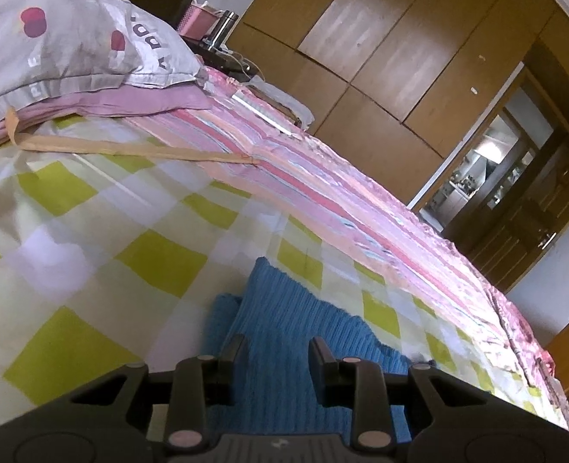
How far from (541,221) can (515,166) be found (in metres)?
1.841

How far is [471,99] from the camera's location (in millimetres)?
1833

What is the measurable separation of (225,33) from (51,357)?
1387 millimetres

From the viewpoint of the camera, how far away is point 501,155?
13.020 ft

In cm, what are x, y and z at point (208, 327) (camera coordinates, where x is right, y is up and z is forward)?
(-4.9, -6.0, 19.6)

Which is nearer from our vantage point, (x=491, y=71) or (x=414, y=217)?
(x=414, y=217)

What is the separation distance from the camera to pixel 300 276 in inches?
12.54

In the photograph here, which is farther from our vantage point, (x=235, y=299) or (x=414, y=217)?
(x=414, y=217)

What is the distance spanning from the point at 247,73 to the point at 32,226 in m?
1.348

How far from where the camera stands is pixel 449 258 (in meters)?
0.882

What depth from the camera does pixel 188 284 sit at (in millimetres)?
218

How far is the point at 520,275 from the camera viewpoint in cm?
208.6

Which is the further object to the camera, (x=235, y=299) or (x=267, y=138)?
(x=267, y=138)

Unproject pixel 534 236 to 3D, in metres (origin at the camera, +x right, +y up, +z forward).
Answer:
(2.101, 0.027, 2.113)

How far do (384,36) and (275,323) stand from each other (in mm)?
2151

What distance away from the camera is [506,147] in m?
3.834

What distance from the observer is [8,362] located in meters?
0.101
